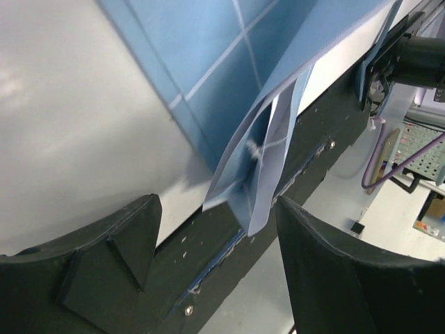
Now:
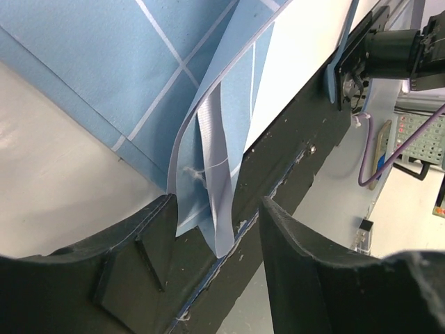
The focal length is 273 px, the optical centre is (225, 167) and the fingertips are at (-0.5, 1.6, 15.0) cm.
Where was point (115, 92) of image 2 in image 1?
[181, 48]
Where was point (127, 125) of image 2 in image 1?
[186, 84]
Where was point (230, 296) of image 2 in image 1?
[236, 275]
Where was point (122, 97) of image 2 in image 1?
[187, 53]
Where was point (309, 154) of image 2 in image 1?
[328, 148]
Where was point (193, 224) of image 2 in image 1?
[223, 199]
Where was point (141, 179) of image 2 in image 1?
[185, 148]
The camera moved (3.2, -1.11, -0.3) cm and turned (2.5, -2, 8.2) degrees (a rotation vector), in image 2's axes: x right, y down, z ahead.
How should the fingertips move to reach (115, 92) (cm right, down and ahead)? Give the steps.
Match in image 1: (181, 48)
Lens distortion: small
Corrected for the turn = (181, 48) rotated by (-2.5, 2, -8.2) degrees = (176, 69)
Shift in x = 176 − 115 = 61 px
Pixels from centre = 176 − 225 = -49 px
Depth = (focal length × move right − pixels from centre × move ahead) ÷ shift = (273 × 3.2 − (-49) × (-0.3)) ÷ 61 = (873.6 − 14.7) ÷ 61 = 858.9 ÷ 61 = 14.1 cm
Right of the camera = (x − centre x) × depth ÷ focal length = (115 − 225) × 14.1 ÷ 273 = -5.7 cm
Down from the camera = (y − centre y) × depth ÷ focal length = (92 − 167) × 14.1 ÷ 273 = -3.9 cm
Offset = (right, down, depth) − fingertips = (-5.7, -3.9, 14.1) − (-0.5, 1.6, 15.0) = (-5.2, -5.5, -0.9) cm
Would the fingertips close on that exact spot? no
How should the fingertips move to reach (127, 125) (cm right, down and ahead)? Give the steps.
Match in image 1: (186, 84)
Lens distortion: small
Corrected for the turn = (186, 84) rotated by (-2.5, 2, -8.2) degrees = (186, 103)
Shift in x = 186 − 127 = 59 px
Pixels from centre = 186 − 225 = -39 px
Depth = (focal length × move right − pixels from centre × move ahead) ÷ shift = (273 × 3.2 − (-39) × (-0.3)) ÷ 59 = (873.6 − 11.7) ÷ 59 = 861.9 ÷ 59 = 14.6 cm
Right of the camera = (x − centre x) × depth ÷ focal length = (127 − 225) × 14.6 ÷ 273 = -5.2 cm
Down from the camera = (y − centre y) × depth ÷ focal length = (125 − 167) × 14.6 ÷ 273 = -2.2 cm
Offset = (right, down, depth) − fingertips = (-5.2, -2.2, 14.6) − (-0.5, 1.6, 15.0) = (-4.7, -3.8, -0.4) cm
Would the fingertips close on that exact spot? no
